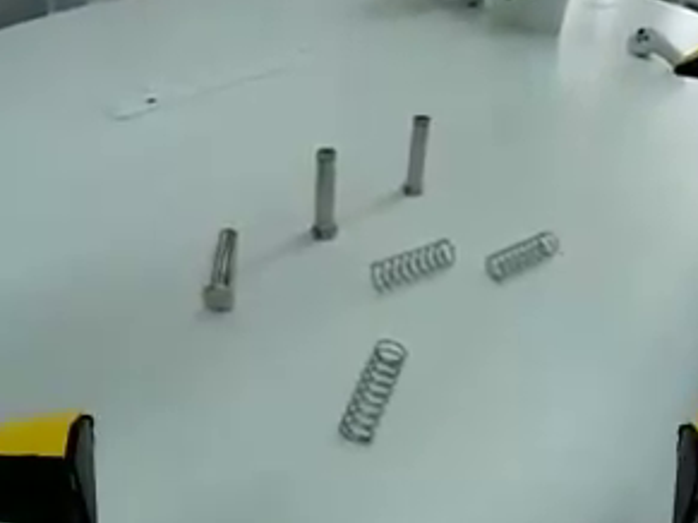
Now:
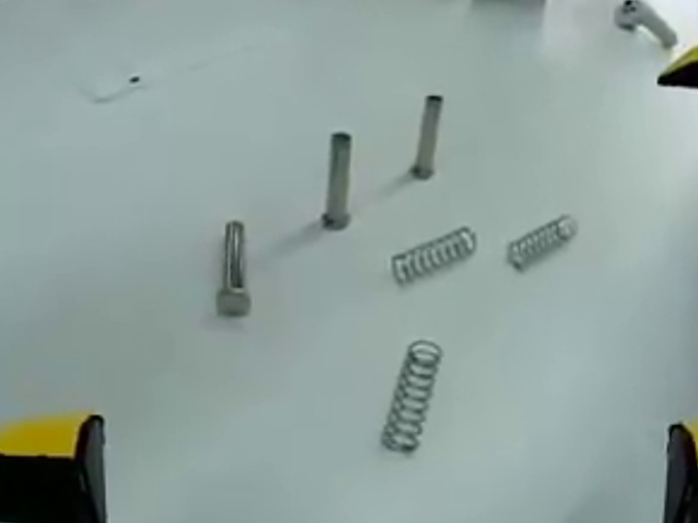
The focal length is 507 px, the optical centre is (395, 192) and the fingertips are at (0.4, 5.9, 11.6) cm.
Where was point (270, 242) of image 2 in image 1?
[260, 250]
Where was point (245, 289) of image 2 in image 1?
[231, 288]
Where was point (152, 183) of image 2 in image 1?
[158, 194]
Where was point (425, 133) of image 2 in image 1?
[414, 152]
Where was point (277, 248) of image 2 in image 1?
[266, 255]
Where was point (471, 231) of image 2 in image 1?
[451, 243]
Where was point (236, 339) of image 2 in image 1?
[219, 336]
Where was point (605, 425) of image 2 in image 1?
[572, 431]
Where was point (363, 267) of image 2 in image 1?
[345, 274]
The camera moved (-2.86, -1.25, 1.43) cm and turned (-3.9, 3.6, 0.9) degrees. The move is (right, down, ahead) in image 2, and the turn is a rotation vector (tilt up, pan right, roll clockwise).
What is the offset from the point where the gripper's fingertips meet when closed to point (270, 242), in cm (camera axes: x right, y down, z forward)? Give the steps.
In image 1: (260, 250)
Lens distortion: small
With the camera's turn undone = (260, 250) rotated by (3.9, -3.6, -0.9) degrees = (227, 218)
Disparity in x = 227 - 270 = -43 px
Pixels from centre = 227 - 395 = -168 px
Depth = (focal length * move right - pixels from centre * move ahead) / disparity = (507 * (-2.86) - (-168) * 1.43) / (-43) = (-1450.02 - (-240.24)) / (-43) = -1209.78 / (-43) = 28.1 cm
Right of the camera: about -7.1 cm
Down from the camera: about 2.8 cm
Offset = (right, down, depth) - fingertips = (-7.1, 2.8, 28.1) - (0.4, 5.9, 11.6) = (-7.5, -3.1, 16.5) cm
Between the fingers? no
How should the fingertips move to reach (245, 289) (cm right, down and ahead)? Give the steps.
In image 1: (231, 288)
Lens distortion: small
With the camera's turn undone = (231, 288) rotated by (3.9, -3.6, -0.9) degrees = (198, 257)
Disparity in x = 198 - 245 = -47 px
Pixels from centre = 198 - 395 = -197 px
Depth = (focal length * move right - pixels from centre * move ahead) / disparity = (507 * (-2.86) - (-197) * 1.43) / (-47) = (-1450.02 - (-281.71)) / (-47) = -1168.31 / (-47) = 24.9 cm
Right of the camera: about -7.7 cm
Down from the camera: about 4.9 cm
Offset = (right, down, depth) - fingertips = (-7.7, 4.9, 24.9) - (0.4, 5.9, 11.6) = (-8.1, -1.0, 13.3) cm
Between the fingers? no
